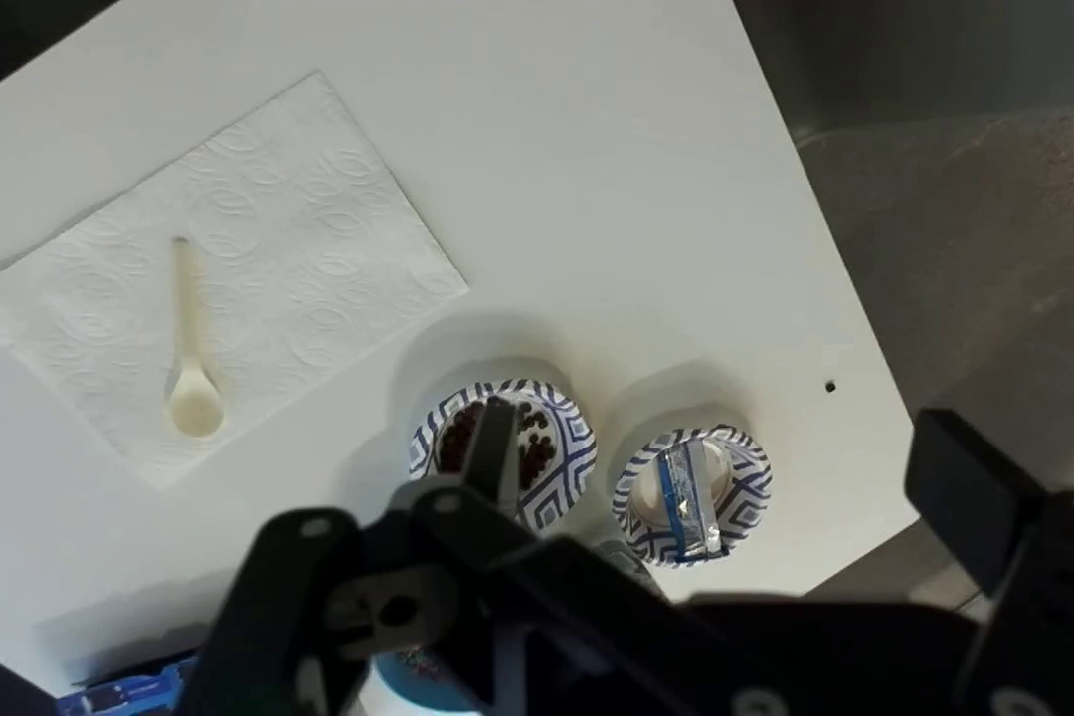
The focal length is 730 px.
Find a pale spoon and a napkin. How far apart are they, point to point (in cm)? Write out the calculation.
Pale spoon: pixel (196, 404), depth ≈ 53.8 cm
Napkin: pixel (310, 259), depth ≈ 52.4 cm
Offset in the image plane ≈ 13.8 cm
Depth offset = 53.8 - 52.4 = 1.4 cm
Straight-line distance = √(offset in the image plane² + depth offset²) = √(13.8² + 1.4²) = 13.9 cm
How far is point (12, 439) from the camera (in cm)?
52.4
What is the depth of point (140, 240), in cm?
49.2
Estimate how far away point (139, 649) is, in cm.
61.5
